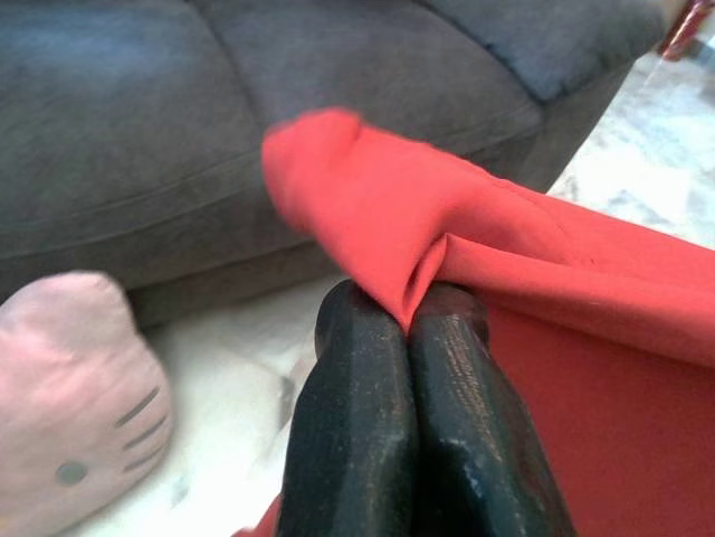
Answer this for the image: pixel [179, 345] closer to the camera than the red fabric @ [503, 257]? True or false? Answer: False
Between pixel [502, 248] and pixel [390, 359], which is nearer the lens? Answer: Pixel [390, 359]
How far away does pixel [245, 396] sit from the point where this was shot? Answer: 83.4 cm
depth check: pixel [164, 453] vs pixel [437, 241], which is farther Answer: Pixel [164, 453]
